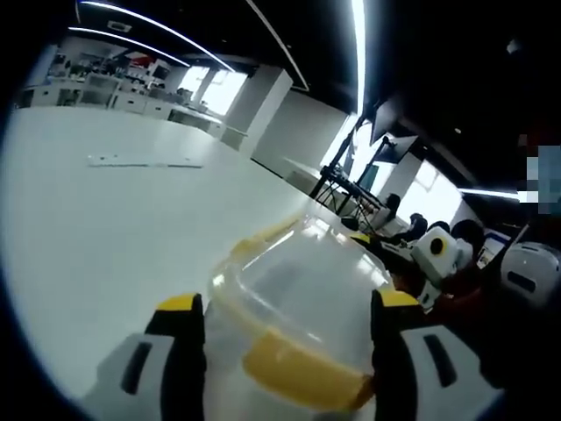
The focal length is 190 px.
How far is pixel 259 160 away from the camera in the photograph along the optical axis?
202.96 inches

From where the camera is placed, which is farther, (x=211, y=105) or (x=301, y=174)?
(x=211, y=105)

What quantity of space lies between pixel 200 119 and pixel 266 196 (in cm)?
283.9

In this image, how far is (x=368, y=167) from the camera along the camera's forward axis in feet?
5.17

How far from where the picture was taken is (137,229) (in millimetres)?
157

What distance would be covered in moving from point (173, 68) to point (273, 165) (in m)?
6.14

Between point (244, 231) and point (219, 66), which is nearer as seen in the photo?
point (244, 231)

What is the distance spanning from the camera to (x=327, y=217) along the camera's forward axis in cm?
64.2

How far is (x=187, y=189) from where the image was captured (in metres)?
0.30

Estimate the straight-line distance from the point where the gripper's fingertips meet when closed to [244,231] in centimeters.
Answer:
17.3

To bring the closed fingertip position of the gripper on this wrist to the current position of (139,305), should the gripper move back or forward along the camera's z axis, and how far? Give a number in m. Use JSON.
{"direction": "back", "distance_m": 0.029}

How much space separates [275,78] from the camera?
11.679 feet

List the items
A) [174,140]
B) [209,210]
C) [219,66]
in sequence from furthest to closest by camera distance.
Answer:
1. [219,66]
2. [174,140]
3. [209,210]

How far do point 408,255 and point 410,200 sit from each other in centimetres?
503.2

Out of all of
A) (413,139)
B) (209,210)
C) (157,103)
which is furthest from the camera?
(157,103)

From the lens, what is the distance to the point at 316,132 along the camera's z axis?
4.64m

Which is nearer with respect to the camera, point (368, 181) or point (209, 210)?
point (209, 210)

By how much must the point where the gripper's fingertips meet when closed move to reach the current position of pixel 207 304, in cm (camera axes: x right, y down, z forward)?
(-6.5, 3.3, 1.3)

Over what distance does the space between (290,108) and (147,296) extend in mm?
5486

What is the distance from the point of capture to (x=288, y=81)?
395.0 cm

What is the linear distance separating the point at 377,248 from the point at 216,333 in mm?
226

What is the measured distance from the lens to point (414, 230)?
1.70 meters

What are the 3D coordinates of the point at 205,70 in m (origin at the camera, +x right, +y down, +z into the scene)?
(-2.865, -5.040, 4.838)

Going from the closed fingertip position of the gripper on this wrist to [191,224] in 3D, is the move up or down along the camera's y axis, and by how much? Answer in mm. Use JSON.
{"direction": "up", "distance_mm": 30}

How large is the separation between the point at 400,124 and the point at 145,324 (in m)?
4.89

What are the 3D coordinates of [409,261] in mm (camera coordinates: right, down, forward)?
(185, 77, 220)

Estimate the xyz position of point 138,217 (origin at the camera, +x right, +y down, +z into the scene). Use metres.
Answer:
(-0.177, 0.009, 0.172)
